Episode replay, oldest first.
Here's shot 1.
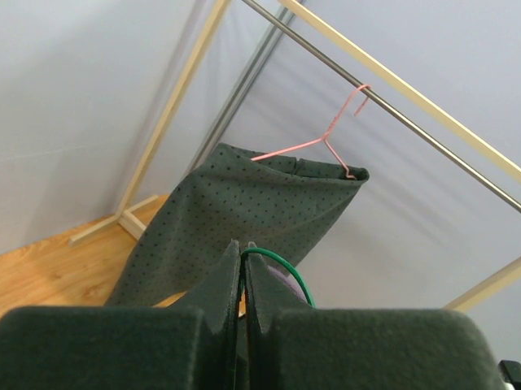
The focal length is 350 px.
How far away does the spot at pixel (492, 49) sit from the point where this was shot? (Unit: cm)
About 61.5 centimetres.

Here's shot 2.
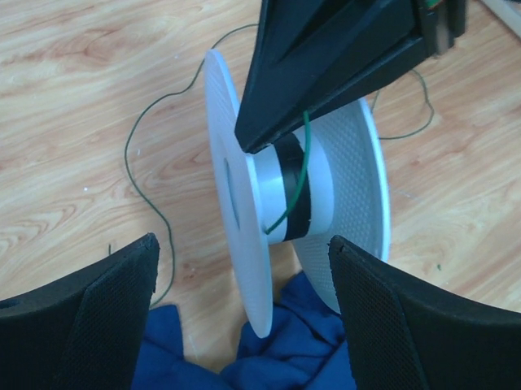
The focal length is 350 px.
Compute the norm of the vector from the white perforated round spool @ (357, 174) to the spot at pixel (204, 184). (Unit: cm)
About 19.9 centimetres.

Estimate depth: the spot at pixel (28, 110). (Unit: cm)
About 35.8 centimetres.

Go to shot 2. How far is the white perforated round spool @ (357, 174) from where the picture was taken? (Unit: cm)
About 19.6 centimetres.

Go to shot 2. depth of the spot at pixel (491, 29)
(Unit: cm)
About 48.4 centimetres.

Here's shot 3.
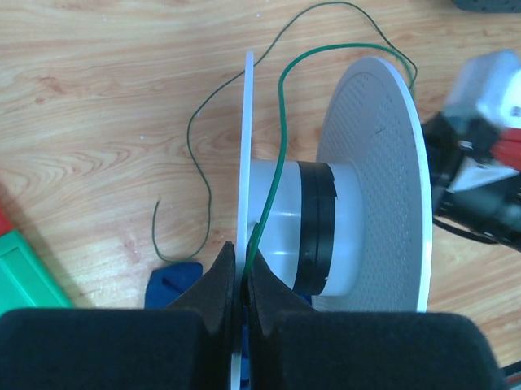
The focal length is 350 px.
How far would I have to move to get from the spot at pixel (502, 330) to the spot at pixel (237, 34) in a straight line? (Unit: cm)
About 51.2 centimetres.

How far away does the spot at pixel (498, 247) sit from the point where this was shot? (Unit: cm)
About 47.7 centimetres.

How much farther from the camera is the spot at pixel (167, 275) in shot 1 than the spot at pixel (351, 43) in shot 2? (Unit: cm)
51.6 centimetres.

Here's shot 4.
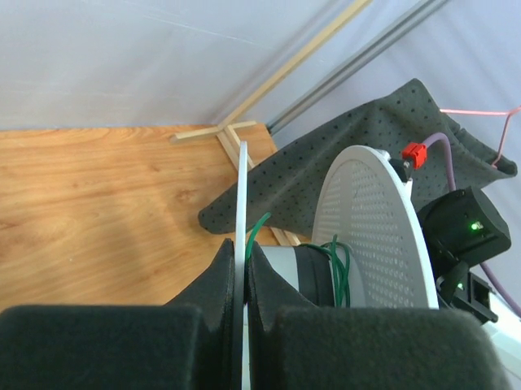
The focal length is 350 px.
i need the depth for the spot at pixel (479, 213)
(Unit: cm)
About 34.7 centimetres.

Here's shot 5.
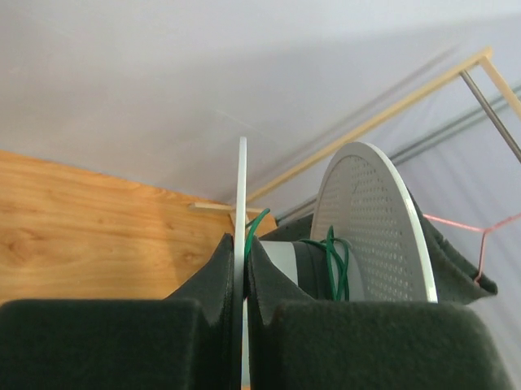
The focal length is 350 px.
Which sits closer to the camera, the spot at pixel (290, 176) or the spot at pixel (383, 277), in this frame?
The spot at pixel (383, 277).

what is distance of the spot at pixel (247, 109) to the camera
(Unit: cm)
About 59.0 centimetres.

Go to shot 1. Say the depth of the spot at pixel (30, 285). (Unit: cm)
About 60.1 centimetres.

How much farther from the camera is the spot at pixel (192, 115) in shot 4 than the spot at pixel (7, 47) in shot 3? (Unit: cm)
38.1 centimetres.

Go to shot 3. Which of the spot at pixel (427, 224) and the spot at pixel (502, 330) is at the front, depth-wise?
The spot at pixel (427, 224).

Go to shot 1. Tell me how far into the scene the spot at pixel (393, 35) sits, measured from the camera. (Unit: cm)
About 67.8 centimetres.

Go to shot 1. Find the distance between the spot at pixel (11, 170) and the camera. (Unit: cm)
About 50.0 centimetres.

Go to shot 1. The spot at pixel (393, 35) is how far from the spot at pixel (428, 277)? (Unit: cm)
About 50.4 centimetres.

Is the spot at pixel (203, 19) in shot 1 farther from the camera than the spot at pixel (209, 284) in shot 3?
Yes.

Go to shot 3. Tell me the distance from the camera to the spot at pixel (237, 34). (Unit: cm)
About 37.7 centimetres.

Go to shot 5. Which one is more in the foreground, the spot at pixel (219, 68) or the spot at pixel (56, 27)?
The spot at pixel (56, 27).

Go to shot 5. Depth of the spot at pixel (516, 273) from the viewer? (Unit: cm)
About 72.4 centimetres.

